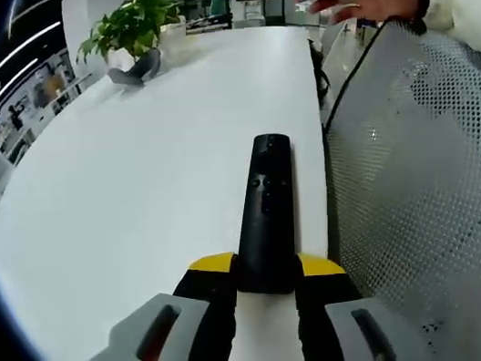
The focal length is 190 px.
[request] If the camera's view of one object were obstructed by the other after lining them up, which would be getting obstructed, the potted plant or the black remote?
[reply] the potted plant
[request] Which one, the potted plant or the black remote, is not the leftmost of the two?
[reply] the black remote
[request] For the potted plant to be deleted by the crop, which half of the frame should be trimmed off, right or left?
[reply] left
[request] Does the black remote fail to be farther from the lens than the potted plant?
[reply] yes
